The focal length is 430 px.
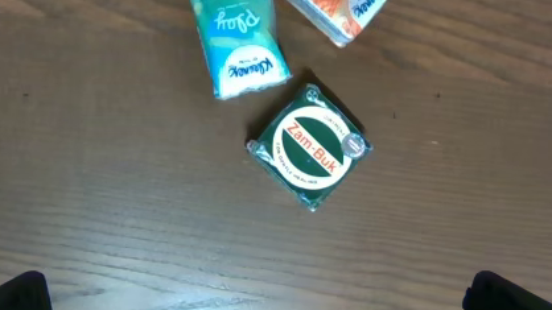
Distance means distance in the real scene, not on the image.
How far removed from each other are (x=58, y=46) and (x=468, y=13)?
11.94 inches

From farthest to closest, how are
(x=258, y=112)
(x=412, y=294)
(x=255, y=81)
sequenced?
(x=412, y=294)
(x=258, y=112)
(x=255, y=81)

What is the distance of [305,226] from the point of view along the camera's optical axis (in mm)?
317

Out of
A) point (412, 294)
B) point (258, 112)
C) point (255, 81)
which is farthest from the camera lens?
point (412, 294)

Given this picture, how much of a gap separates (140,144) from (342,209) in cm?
15.4

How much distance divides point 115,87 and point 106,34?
37 millimetres

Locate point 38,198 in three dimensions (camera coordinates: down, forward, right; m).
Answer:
(0.030, 0.285, -0.162)

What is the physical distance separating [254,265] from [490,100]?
222 millimetres

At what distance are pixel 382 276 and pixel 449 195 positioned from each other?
8.1 cm

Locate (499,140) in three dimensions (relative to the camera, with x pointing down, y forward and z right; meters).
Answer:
(-0.012, 0.342, 0.174)

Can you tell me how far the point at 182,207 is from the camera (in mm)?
302

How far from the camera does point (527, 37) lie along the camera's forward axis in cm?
34.4

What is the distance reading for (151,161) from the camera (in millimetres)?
297

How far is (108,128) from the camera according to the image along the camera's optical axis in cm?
29.2

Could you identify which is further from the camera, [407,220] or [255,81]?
[407,220]

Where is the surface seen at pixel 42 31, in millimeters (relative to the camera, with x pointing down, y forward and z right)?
(-85, 283, -160)

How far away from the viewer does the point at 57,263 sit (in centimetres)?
28.8

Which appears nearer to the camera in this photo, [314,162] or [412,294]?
[314,162]

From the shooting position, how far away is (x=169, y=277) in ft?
0.990

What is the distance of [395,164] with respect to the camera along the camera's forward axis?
32.8cm

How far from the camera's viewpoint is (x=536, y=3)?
1.130 ft

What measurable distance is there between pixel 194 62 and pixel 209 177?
0.269 ft

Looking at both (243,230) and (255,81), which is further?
(243,230)
